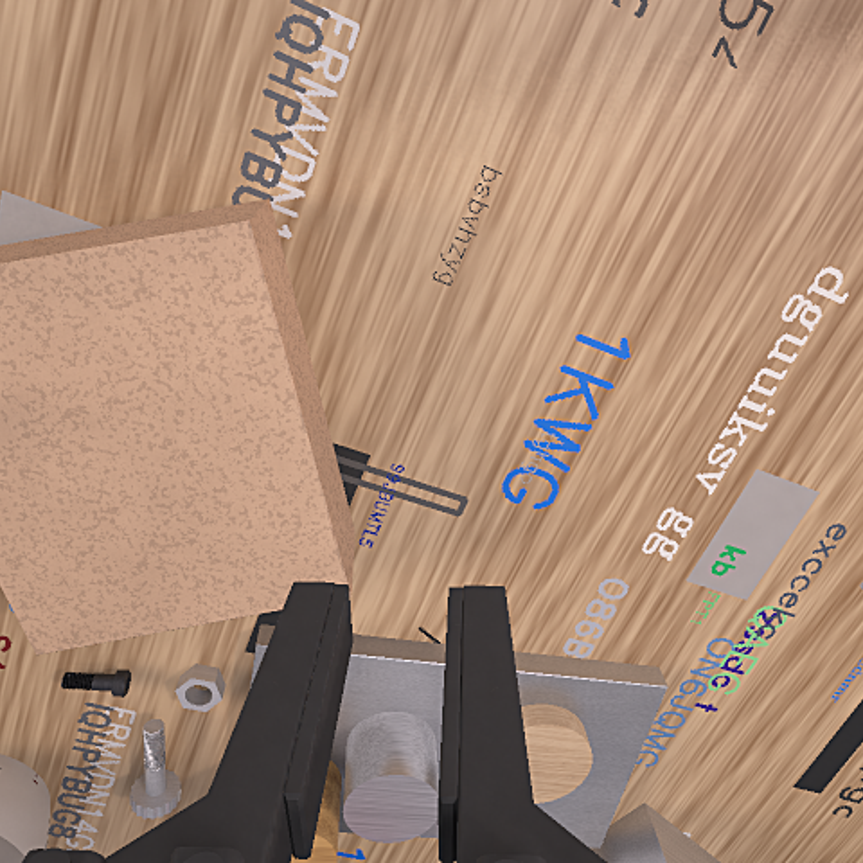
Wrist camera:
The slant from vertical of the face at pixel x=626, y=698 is 90 degrees.
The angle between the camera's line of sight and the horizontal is 65 degrees.
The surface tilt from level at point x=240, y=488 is 0 degrees.
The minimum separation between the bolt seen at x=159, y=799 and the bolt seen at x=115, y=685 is 1.8 centimeters.
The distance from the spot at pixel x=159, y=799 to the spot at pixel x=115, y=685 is 7.0 centimeters.
